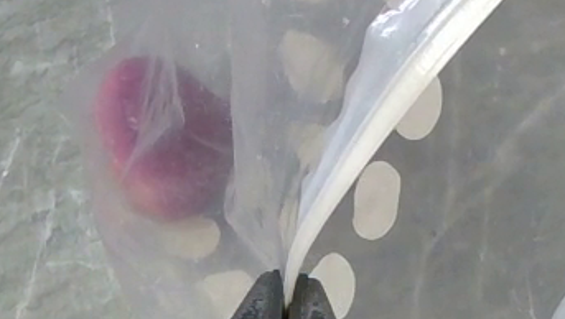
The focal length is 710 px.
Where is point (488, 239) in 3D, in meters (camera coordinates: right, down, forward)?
(0.105, 0.040, 0.353)

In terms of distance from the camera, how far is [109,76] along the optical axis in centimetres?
40.5

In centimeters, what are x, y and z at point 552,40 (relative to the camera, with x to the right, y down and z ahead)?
(15.0, -6.6, 38.8)

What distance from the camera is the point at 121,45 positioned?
0.416 m

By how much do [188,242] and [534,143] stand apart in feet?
0.616

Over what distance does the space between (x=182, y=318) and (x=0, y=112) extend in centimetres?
16.0

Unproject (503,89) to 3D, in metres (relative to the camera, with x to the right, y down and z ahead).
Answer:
(0.120, -0.038, 0.381)

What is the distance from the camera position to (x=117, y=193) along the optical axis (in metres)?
0.381

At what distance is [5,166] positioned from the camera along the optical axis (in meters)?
0.397

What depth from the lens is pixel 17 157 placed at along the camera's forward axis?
0.398m

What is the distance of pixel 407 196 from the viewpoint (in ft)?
1.204

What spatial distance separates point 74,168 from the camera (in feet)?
1.286

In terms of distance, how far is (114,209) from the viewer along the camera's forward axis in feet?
1.247

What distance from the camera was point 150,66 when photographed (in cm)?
40.0
